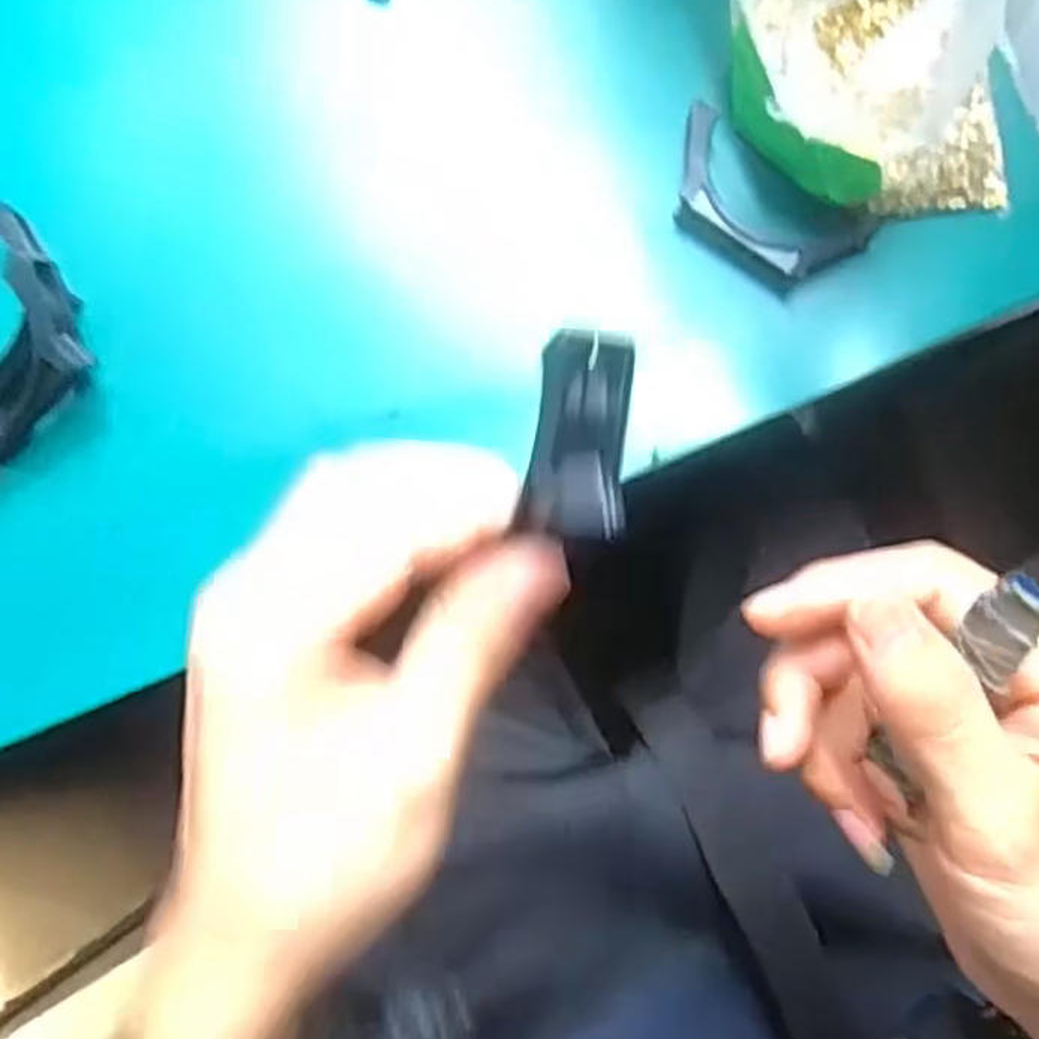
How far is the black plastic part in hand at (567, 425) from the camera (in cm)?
22.7
